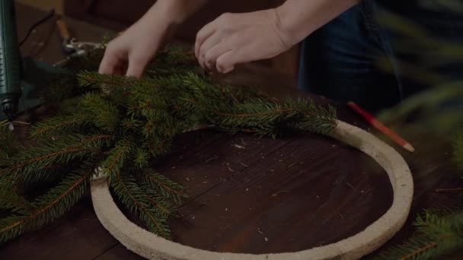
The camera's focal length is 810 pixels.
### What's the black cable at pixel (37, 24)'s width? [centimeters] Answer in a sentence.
The real width of the black cable at pixel (37, 24) is roughly 0.6 cm.

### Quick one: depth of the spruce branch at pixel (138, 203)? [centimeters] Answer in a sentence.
The camera is separated from the spruce branch at pixel (138, 203) by 97.7 cm.

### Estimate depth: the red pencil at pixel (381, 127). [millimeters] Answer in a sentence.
The red pencil at pixel (381, 127) sits 1153 mm from the camera.

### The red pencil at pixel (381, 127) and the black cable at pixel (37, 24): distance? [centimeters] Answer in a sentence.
The real-world distance between the red pencil at pixel (381, 127) and the black cable at pixel (37, 24) is approximately 69.0 cm.

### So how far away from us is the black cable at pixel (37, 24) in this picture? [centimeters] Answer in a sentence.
The range from the camera to the black cable at pixel (37, 24) is 149.2 cm.

